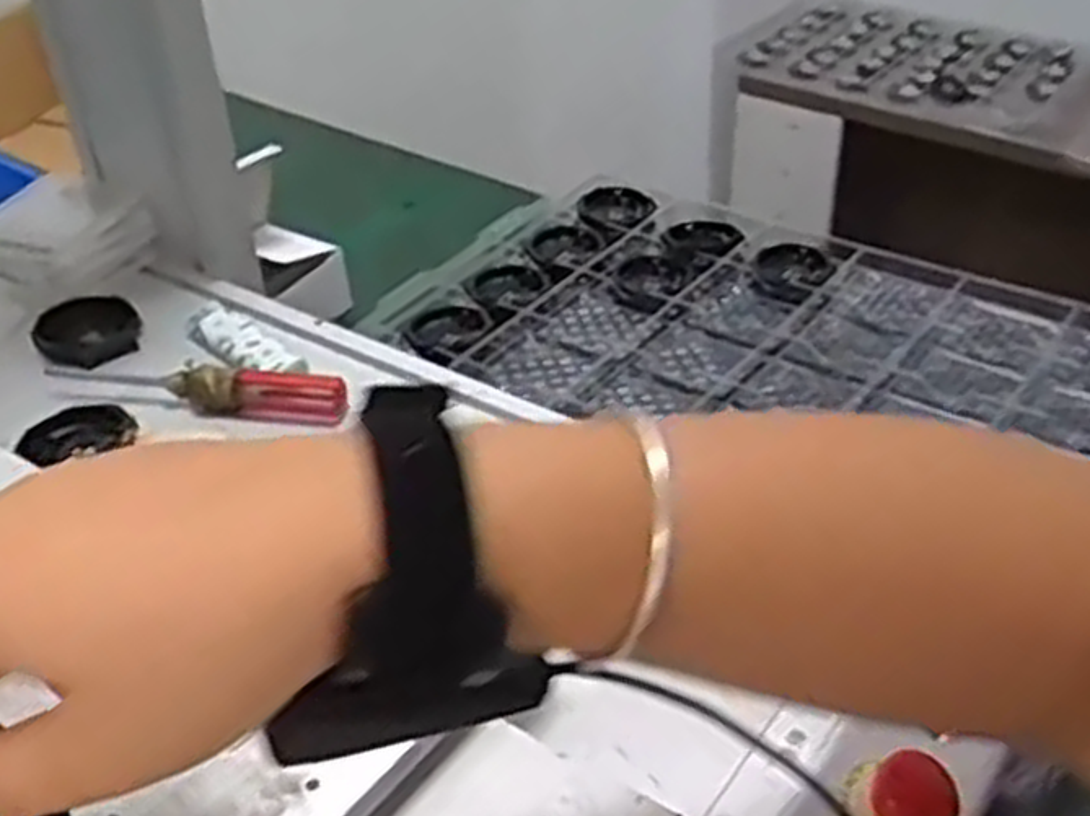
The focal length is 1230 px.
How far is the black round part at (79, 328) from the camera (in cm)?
61.0
